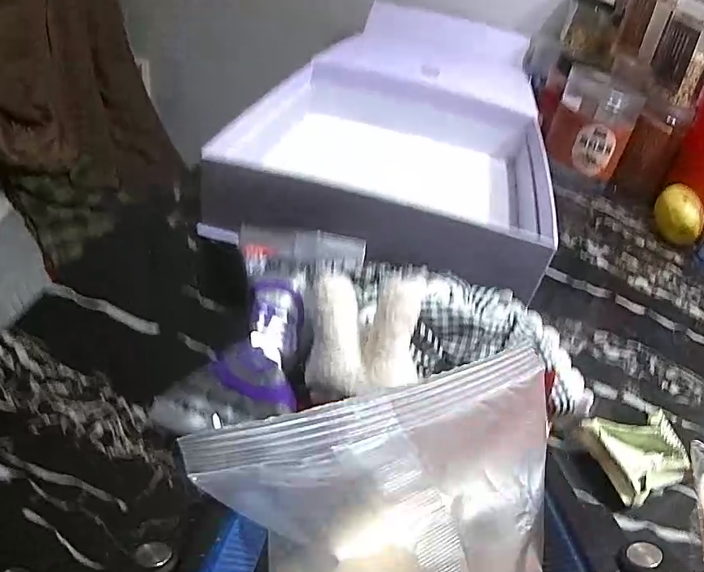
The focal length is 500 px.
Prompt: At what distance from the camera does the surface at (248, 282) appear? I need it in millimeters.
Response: The camera is 224 millimeters from the surface at (248, 282).

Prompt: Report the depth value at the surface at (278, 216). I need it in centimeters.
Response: That's 30.4 centimeters.

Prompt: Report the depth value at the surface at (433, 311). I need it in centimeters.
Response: Estimated at 21.1 centimeters.

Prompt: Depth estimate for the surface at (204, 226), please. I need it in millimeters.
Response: Depth: 323 millimeters.

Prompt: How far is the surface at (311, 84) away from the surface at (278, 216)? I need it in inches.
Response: 8.7 inches or so.

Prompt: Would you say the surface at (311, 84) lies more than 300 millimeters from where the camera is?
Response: Yes

